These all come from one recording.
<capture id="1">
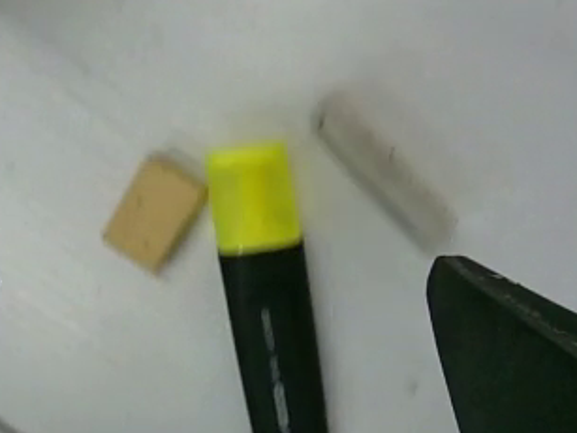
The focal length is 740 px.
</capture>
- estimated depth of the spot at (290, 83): 23.9 centimeters
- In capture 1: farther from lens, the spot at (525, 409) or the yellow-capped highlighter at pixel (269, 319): the yellow-capped highlighter at pixel (269, 319)
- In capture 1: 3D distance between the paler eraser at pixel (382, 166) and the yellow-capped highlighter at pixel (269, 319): 5.8 centimeters
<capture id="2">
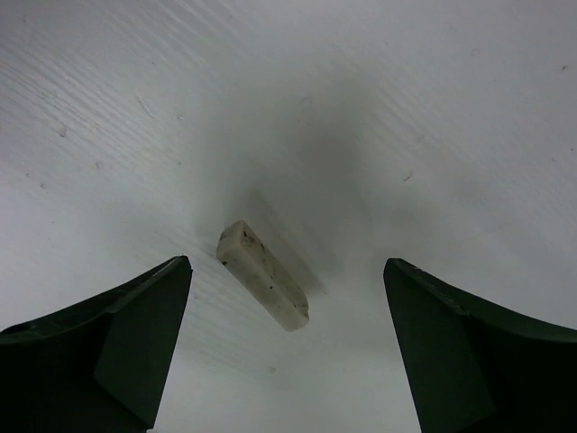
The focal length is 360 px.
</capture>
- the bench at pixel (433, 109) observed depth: 13.5 centimeters
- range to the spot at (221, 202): 15.1 centimeters
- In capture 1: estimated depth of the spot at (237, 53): 23.8 centimeters
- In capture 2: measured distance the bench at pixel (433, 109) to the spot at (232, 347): 15.2 centimeters
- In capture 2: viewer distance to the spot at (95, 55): 12.3 centimeters
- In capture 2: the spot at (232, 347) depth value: 19.2 centimeters
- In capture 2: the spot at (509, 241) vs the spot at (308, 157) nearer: the spot at (308, 157)
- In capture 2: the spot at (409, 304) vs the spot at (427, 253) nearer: the spot at (409, 304)
